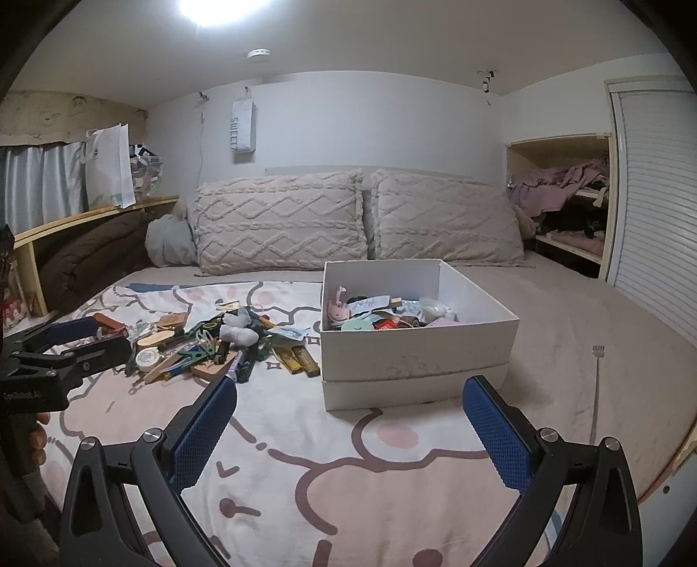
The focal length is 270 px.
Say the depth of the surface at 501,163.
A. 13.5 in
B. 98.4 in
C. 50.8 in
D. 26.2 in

C.

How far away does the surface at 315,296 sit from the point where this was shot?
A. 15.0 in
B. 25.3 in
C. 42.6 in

B.

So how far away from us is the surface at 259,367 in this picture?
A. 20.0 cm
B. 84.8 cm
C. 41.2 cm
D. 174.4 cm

C.

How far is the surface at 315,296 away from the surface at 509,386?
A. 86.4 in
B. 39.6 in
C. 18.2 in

C.

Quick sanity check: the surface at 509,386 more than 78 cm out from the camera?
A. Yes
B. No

B.

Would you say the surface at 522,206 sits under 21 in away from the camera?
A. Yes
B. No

B.

